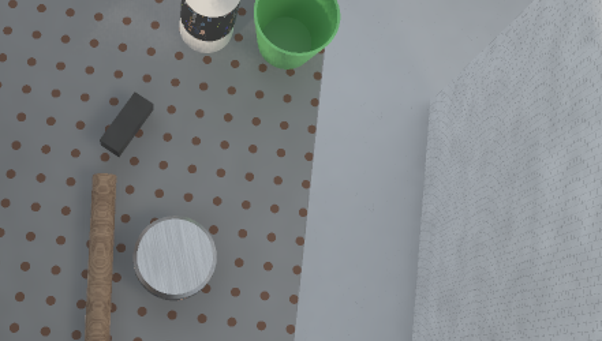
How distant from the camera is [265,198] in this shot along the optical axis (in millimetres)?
1069

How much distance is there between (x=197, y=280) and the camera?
39.61 inches

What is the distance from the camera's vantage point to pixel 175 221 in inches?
39.94

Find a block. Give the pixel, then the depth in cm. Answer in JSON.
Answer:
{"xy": [126, 124], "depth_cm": 103.6}

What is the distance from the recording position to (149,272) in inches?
39.39

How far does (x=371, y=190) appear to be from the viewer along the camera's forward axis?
200.0cm

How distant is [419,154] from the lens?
2030 mm
